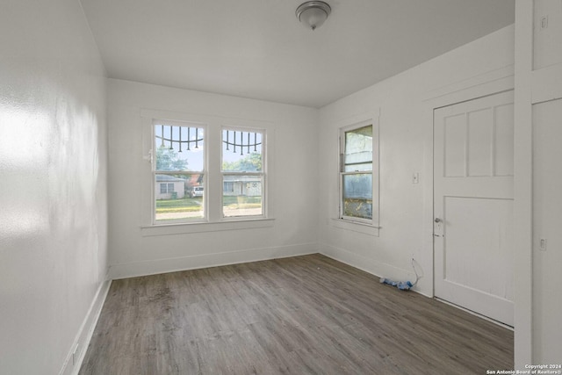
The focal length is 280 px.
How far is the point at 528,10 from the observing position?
1.76 m

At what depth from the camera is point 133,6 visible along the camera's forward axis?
2316 mm

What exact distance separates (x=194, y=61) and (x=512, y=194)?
11.6 feet

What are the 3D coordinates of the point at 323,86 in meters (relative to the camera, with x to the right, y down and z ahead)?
(0.63, -1.49, 4.18)

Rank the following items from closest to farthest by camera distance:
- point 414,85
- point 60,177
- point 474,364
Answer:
point 60,177 < point 474,364 < point 414,85

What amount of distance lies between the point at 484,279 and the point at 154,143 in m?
4.40

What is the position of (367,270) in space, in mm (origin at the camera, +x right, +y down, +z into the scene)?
(1273, 1227, 4160)

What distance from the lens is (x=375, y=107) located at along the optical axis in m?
4.07

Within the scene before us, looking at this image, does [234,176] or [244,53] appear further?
[234,176]

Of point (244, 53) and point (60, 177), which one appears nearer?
point (60, 177)

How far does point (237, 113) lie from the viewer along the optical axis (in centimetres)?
465

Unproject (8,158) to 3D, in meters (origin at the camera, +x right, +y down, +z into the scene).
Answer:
(-1.06, -0.11, 1.09)

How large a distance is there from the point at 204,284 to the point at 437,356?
8.71 feet

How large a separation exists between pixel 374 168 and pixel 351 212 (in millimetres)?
924

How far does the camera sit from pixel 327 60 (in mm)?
3299

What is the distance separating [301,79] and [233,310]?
9.95 ft

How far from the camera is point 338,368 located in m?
2.03

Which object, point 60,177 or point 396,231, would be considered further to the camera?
point 396,231

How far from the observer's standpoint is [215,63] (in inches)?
133

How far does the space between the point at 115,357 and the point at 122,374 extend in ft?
0.80

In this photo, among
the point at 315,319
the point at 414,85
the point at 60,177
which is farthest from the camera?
the point at 414,85

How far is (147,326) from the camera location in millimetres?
2627

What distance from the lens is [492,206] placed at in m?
2.74
